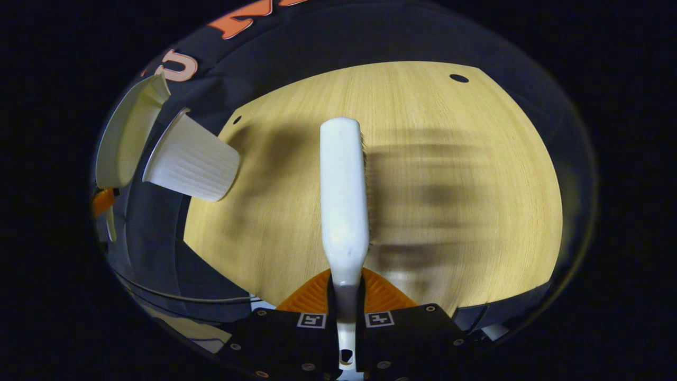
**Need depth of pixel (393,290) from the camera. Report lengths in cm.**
9.4

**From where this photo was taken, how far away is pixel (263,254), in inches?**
10.3

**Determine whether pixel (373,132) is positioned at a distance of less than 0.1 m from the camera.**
Nope.

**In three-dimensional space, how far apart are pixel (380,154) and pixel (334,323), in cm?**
24.0

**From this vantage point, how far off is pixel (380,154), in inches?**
9.6

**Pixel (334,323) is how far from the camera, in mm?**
66

